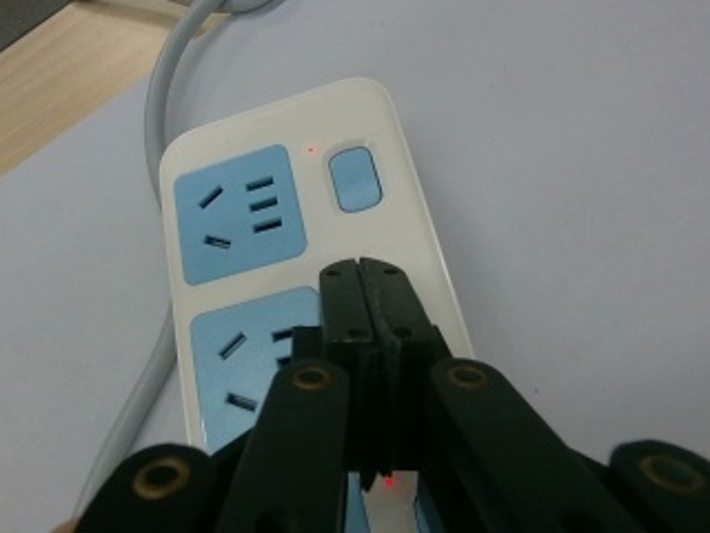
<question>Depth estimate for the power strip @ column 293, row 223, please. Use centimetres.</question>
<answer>12.6 centimeters</answer>
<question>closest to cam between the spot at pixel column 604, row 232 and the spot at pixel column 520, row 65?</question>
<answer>the spot at pixel column 604, row 232</answer>
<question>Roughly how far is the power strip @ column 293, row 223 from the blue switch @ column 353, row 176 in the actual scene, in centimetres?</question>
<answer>2.0 centimeters</answer>
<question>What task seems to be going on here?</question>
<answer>Possibly pressing a switch</answer>
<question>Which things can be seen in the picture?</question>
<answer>A power strip, a grey cable, a black gripper, a pale surface and some light wood are in view.</answer>
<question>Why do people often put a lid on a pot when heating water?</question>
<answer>A lid keeps the heat in, so the water boils sooner.</answer>
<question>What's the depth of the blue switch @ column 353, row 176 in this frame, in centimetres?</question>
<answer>12.8 centimeters</answer>
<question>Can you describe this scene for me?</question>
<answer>A white power strip with light blue socket panels lies on a pale surface, with a thick grey cable running beside it. A black gripper reaches over the strip from the bottom of the view, and red indicator lights are glowing. A bit of light wood shows in the upper left corner.</answer>
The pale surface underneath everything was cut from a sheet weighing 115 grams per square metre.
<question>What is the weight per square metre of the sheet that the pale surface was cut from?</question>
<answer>115 grams per square metre</answer>
